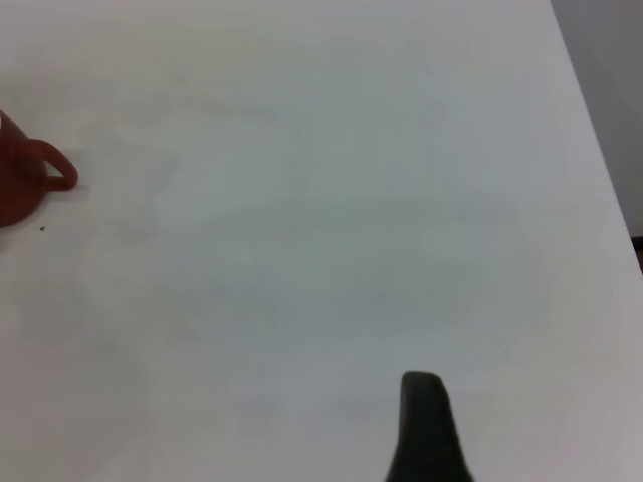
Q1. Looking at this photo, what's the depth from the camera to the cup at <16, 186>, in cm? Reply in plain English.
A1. The distance between the lens and the cup at <16, 186> is 52.9 centimeters.

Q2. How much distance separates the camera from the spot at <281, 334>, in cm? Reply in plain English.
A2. The distance between the lens and the spot at <281, 334> is 50.7 centimeters.

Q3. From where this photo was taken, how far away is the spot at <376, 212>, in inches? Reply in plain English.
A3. From where the picture was taken, the spot at <376, 212> is about 22.2 inches away.

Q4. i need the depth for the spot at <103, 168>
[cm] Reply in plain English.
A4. From the lens, the spot at <103, 168> is about 59.9 centimeters away.

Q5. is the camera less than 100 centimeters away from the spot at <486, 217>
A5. yes

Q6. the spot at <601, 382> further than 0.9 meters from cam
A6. no

